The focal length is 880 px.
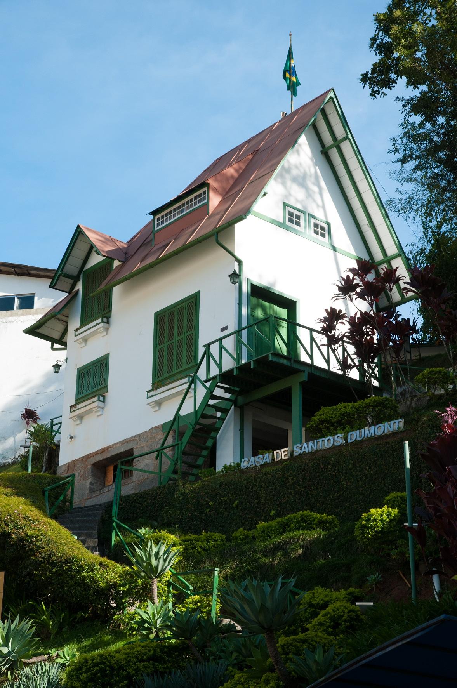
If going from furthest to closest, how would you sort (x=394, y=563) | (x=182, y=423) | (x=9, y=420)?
(x=9, y=420)
(x=182, y=423)
(x=394, y=563)

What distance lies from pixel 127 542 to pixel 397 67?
17.6m

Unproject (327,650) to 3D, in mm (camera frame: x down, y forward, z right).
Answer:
(3159, 9008, 1015)

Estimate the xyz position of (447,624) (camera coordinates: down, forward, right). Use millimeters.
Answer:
(1838, 5742, 1434)

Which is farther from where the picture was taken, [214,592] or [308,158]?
[308,158]

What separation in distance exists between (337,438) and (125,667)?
270 inches

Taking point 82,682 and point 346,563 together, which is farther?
point 346,563

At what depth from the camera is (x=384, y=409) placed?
16.7m

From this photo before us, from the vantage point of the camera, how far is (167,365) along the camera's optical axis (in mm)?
21047

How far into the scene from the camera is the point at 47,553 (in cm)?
1433

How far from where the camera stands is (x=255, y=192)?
2008 cm

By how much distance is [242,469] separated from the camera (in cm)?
1723

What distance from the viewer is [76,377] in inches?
961

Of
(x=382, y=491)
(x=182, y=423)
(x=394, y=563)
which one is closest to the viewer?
(x=394, y=563)

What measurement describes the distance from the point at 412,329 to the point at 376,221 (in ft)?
17.1

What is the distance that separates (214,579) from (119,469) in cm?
604

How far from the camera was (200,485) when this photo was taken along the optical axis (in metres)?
17.2

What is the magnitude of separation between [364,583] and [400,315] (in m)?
8.65

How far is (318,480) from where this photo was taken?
15.4 metres

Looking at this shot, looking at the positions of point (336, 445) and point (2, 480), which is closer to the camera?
point (336, 445)

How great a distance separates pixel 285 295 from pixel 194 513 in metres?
6.32

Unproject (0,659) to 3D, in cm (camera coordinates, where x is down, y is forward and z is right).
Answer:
(405, 1126, -293)

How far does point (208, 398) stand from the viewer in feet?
61.8
